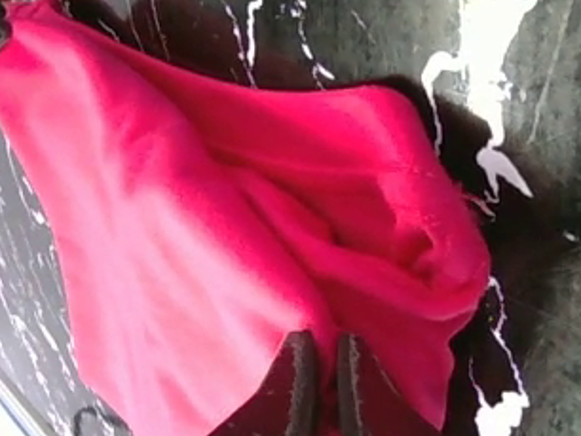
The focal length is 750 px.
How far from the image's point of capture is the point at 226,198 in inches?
7.11

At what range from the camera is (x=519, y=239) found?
0.150 meters

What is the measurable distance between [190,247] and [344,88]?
5.4 centimetres

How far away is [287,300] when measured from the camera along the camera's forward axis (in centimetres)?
15.7

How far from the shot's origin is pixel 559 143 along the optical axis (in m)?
0.133

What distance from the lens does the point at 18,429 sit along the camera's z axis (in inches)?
35.27

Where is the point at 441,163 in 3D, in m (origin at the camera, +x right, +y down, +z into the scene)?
(0.033, -0.012, 0.159)

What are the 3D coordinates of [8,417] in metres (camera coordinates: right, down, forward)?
(-0.345, 0.247, 0.922)

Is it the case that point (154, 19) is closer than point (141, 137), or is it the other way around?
point (141, 137)

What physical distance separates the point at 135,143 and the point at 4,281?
16.81 inches

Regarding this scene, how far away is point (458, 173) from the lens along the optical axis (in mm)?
156

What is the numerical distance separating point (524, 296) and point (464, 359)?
31 mm

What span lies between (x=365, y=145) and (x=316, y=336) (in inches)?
1.80

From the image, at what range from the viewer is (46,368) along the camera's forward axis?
0.610 m

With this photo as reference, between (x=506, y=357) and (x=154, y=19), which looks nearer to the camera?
(x=506, y=357)

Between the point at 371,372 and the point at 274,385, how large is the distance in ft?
0.053

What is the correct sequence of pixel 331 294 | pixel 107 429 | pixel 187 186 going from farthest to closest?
pixel 107 429 > pixel 187 186 > pixel 331 294

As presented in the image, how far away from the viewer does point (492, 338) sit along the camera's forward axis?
0.168 metres

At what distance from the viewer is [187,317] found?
218 millimetres

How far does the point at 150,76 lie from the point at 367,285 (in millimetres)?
105

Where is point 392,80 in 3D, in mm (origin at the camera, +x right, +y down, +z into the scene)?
(22, -30, 161)

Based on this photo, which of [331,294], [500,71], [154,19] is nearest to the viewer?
[500,71]

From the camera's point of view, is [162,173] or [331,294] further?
[162,173]
